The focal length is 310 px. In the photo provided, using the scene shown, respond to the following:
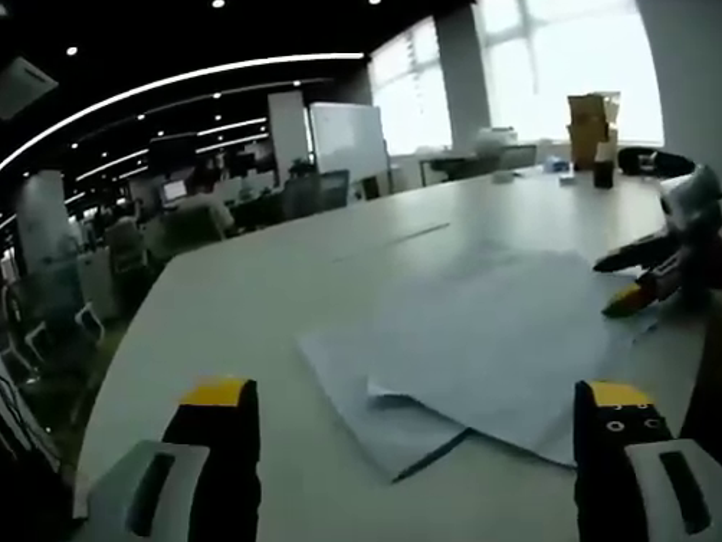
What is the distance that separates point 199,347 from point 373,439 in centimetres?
28.9

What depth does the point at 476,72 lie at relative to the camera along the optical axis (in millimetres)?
2507

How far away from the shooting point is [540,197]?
0.807 meters

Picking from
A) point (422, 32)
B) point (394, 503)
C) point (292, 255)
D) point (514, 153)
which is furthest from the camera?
point (422, 32)

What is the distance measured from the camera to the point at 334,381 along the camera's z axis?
271 millimetres

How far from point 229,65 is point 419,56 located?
8.403ft

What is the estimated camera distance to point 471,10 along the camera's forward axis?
2161 mm

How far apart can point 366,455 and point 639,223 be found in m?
0.677

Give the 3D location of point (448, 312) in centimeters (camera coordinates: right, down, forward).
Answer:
(10.0, 4.9, 34.0)

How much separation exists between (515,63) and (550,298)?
114.79 inches

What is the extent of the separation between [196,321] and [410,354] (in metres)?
0.363

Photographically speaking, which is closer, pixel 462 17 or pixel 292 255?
pixel 292 255

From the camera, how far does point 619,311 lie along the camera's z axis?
229 millimetres

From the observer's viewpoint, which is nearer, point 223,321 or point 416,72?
point 223,321

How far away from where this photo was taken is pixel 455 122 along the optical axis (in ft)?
10.045

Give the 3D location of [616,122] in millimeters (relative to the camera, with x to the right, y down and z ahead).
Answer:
(1427, -832, 1111)

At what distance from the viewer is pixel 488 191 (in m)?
1.022

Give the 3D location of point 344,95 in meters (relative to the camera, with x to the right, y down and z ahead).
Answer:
(-0.433, -3.375, 5.214)

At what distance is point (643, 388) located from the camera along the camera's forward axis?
0.477ft

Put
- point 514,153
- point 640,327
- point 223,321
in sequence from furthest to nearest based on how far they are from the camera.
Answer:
1. point 514,153
2. point 223,321
3. point 640,327

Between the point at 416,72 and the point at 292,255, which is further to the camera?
the point at 416,72

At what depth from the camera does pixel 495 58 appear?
2254 millimetres

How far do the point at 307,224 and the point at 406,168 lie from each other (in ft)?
10.393
